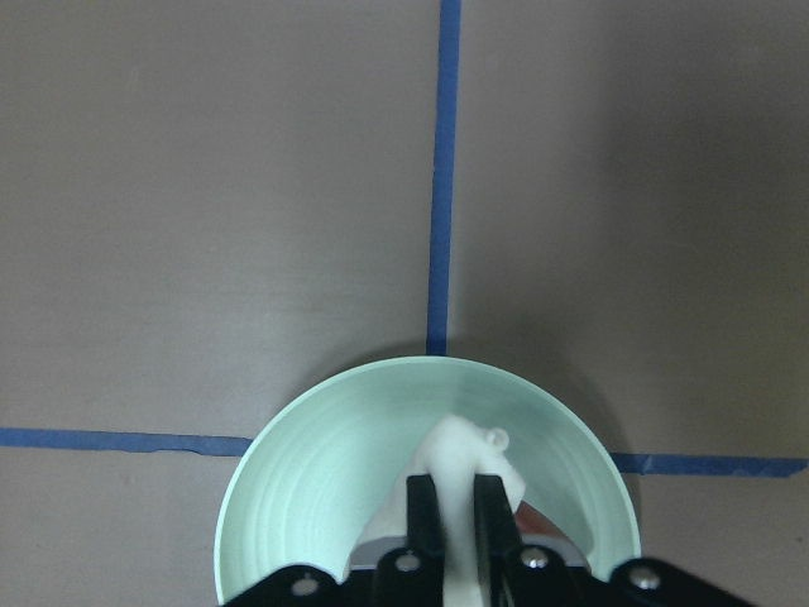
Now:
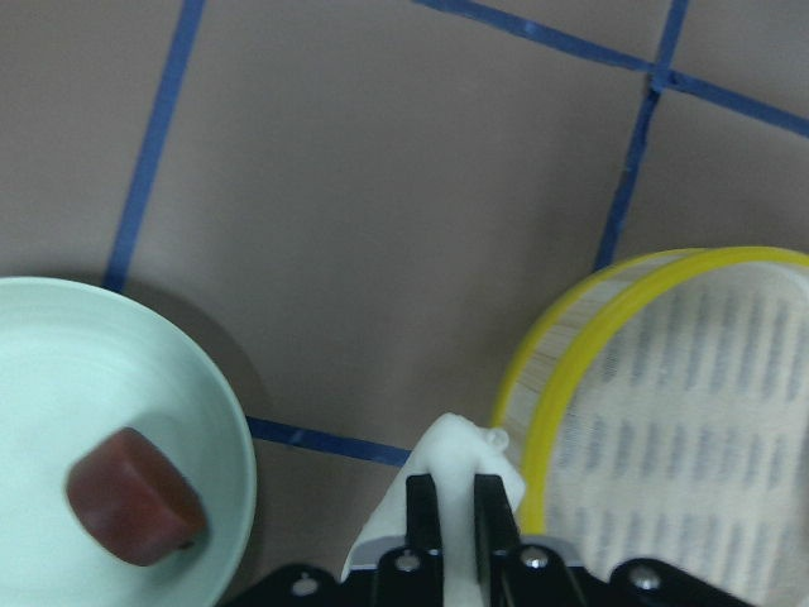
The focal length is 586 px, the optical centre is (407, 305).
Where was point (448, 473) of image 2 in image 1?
moved
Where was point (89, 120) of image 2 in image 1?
[382, 196]
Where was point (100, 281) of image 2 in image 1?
[422, 350]
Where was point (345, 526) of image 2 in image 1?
[716, 547]
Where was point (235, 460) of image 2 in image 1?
[606, 501]
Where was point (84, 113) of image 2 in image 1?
[376, 190]
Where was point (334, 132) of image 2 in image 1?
[620, 141]
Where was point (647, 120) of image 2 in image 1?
out of view
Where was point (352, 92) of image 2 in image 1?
[630, 95]
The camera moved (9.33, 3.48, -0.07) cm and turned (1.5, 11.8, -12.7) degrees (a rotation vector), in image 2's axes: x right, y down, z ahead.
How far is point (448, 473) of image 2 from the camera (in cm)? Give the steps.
Same point in image 1: it moved, so can't triangulate
Estimated depth ≈ 16.0 cm
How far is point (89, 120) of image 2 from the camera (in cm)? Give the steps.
Same point in image 1: (382, 196)
Lens distortion: small
Without the rotation = (382, 196) rotated by (-1.5, -11.8, 12.7) degrees = (284, 193)
Disparity in x = 284 - 89 = 195 px
Pixels from centre = 284 - 407 = -123 px
Depth = (focal length × move right - pixels from centre × move ahead) / disparity = (586 × 9.33 - (-123) × (-0.07)) / 195 = (5467.38 - 8.61) / 195 = 5458.77 / 195 = 28.0 cm
